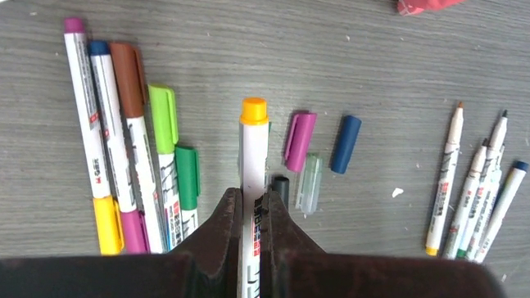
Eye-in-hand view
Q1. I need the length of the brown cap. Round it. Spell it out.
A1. Four centimetres.

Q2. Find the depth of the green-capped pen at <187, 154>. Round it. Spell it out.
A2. Twenty-two centimetres.

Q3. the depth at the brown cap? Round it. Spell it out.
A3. Nineteen centimetres.

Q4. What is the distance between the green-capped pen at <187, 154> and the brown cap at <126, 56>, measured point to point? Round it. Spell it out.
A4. Six centimetres.

